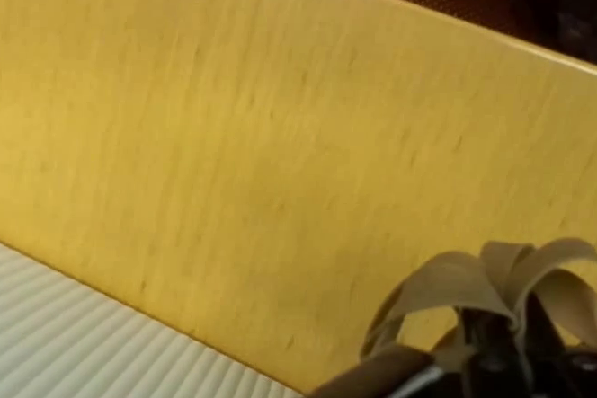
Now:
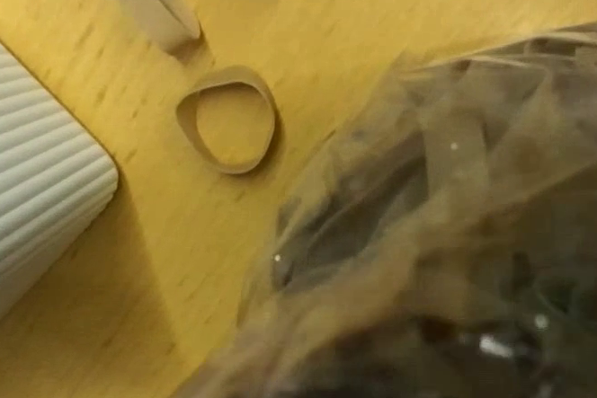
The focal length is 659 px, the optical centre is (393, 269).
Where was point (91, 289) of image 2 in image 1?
out of view
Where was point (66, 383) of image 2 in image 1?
out of view
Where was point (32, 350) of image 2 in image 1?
out of view
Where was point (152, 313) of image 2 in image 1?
out of view
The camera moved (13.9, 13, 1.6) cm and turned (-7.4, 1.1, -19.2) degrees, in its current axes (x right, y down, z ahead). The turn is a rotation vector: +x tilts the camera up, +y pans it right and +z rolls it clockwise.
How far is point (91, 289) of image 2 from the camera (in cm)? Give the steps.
Match in image 1: out of view, so can't triangulate
Estimated depth ≈ 32.9 cm
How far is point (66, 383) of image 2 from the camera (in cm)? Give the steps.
Match in image 1: out of view, so can't triangulate
Estimated depth ≈ 35.5 cm
